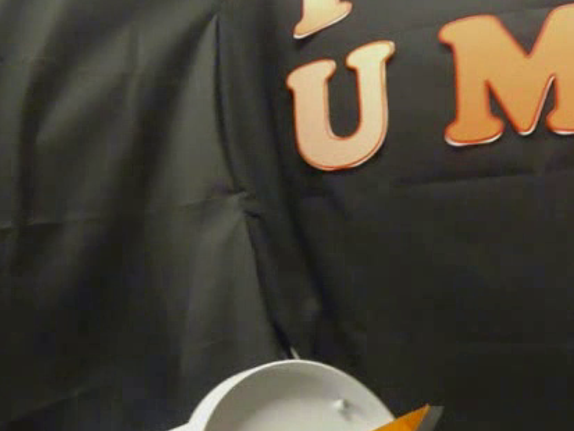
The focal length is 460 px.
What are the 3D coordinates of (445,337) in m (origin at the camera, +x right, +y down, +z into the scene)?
(0.364, 0.339, 1.017)

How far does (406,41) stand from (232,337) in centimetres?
101.1

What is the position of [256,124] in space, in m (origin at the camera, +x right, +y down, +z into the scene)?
(-0.113, -0.310, 1.410)

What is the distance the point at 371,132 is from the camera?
113.6cm

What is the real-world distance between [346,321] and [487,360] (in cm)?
41.4

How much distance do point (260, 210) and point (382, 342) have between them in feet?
1.839

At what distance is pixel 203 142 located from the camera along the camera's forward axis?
141.7 centimetres

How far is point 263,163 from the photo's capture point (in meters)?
1.392

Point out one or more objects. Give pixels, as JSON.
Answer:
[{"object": "toilet lid", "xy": [280, 426]}]

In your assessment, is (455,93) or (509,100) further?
(455,93)

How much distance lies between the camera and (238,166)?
1428mm

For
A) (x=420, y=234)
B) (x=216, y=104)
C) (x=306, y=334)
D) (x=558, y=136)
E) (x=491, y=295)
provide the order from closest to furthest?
(x=558, y=136), (x=491, y=295), (x=420, y=234), (x=306, y=334), (x=216, y=104)

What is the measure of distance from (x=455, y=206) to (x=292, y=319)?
24.47 inches

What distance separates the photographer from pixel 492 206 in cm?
91.9

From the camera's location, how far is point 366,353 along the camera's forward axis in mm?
1196

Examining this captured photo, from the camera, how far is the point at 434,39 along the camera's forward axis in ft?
3.326

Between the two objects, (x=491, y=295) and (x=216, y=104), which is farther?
(x=216, y=104)

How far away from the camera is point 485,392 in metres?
0.951
